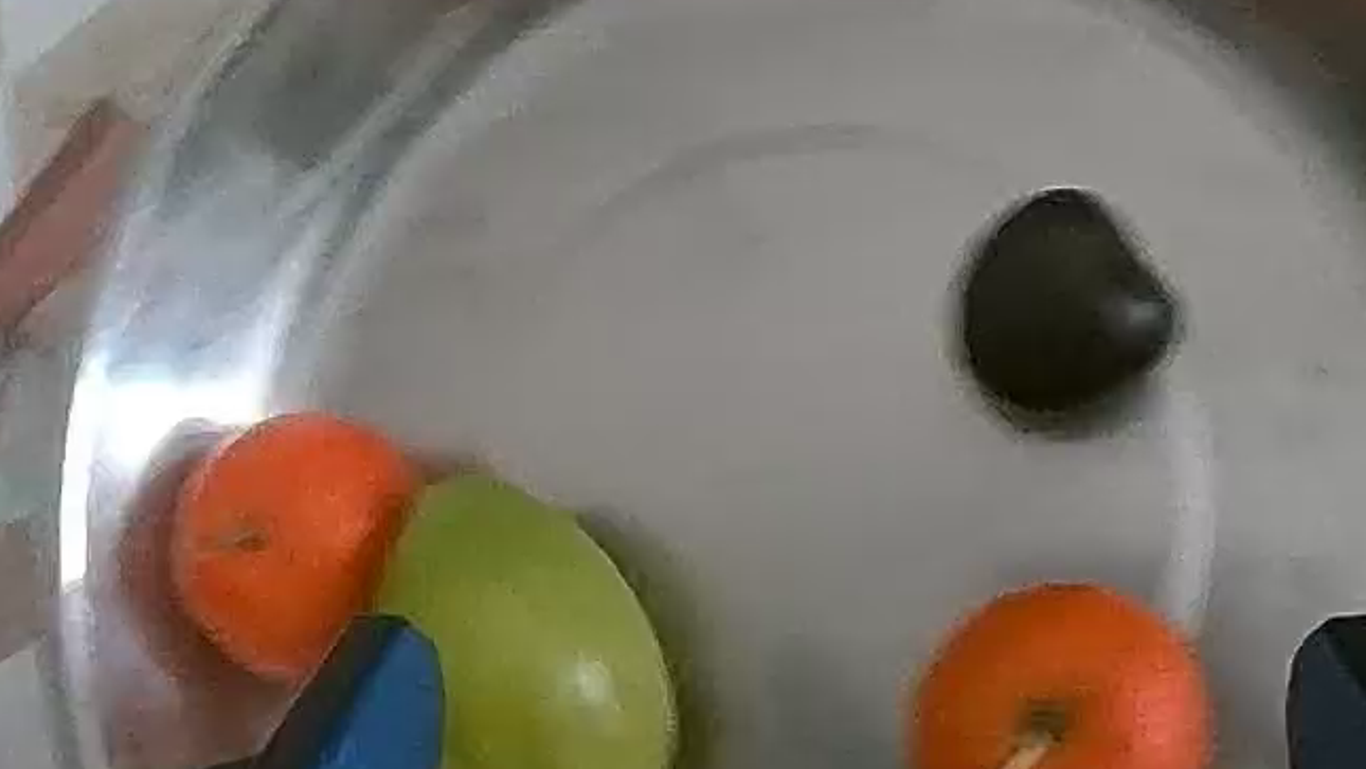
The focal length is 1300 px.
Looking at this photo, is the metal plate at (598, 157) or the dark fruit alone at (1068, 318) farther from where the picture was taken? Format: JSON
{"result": "metal plate"}
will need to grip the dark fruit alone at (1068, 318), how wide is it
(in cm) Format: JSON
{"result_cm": 2.6}
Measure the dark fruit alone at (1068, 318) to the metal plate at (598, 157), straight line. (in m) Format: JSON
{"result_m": 0.083}
